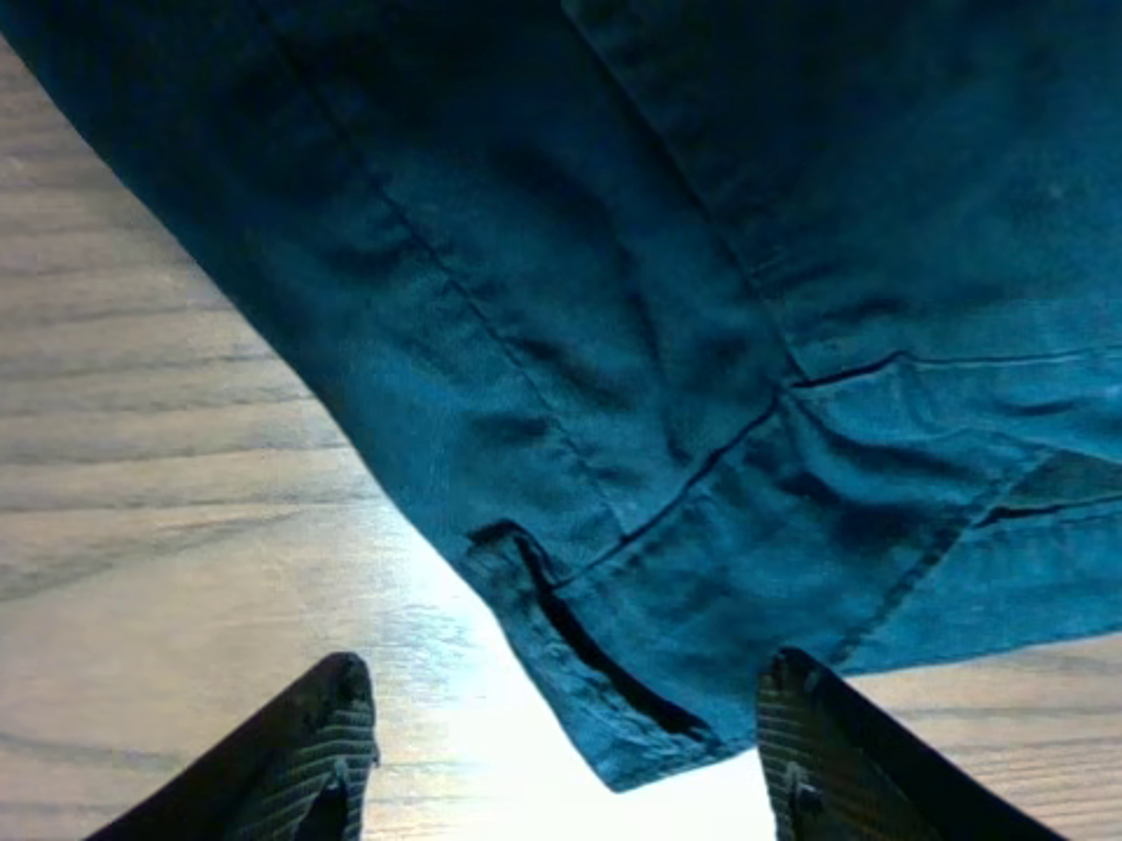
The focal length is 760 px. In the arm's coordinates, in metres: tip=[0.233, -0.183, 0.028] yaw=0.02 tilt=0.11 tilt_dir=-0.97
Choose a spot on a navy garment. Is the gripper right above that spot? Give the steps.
Navy garment: at (777, 300)
Spot straight below the gripper: (553, 582)
Offset right in the picture ≈ 0.032 m
Offset up in the picture ≈ 0.039 m
Picture right, in the arm's axes = (cos(yaw), sin(yaw)) = (cos(0.02), sin(0.02)) = (1.000, 0.020)
Picture up, in the arm's axes = (-sin(yaw), cos(yaw)) = (-0.020, 1.000)
Move = offset right · picture right + offset up · picture up = 0.032 · (1.000, 0.020) + 0.039 · (-0.020, 1.000) = (0.031, 0.040) m
New position = tip + move = (0.233, -0.183) + (0.031, 0.040) = (0.264, -0.143) m
Length of the move = √(0.031² + 0.040²) = 0.051 m
Lined up (within 0.02 m)? 0.051 ≥ 0.02, so no
